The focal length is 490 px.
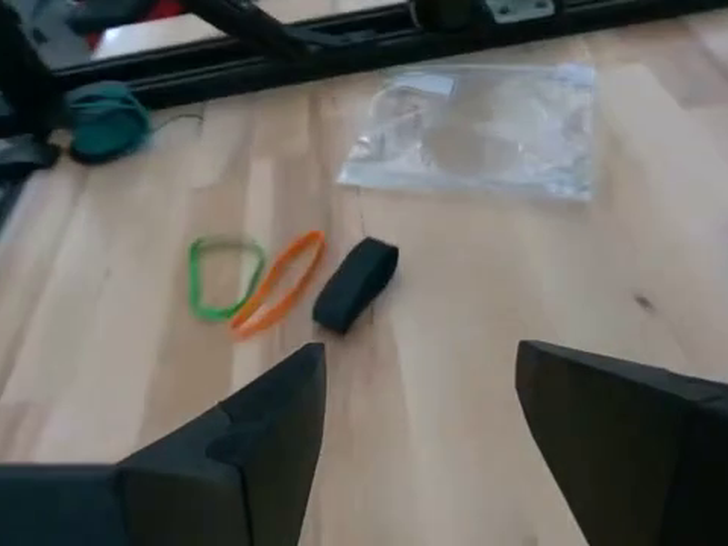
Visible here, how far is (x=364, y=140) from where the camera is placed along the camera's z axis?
36.3 centimetres

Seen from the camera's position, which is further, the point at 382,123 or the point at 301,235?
the point at 382,123

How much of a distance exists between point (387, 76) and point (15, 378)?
338 mm

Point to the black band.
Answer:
(354, 284)

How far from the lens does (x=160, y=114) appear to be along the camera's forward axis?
1.413 feet

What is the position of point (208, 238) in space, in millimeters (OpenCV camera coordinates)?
(-102, -22, 324)

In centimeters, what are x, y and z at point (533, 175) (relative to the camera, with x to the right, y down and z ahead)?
(10.9, -6.3, 31.4)

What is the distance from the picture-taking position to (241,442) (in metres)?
0.07

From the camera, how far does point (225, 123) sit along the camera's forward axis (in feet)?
1.34

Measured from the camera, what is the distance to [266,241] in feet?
1.03

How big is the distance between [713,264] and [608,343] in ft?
0.26

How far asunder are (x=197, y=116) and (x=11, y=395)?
25.5 centimetres

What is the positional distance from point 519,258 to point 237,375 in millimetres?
167

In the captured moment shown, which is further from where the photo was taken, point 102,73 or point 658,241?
point 102,73

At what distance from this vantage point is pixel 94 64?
451mm

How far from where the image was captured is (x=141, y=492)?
43 millimetres

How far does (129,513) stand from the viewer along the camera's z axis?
41 mm
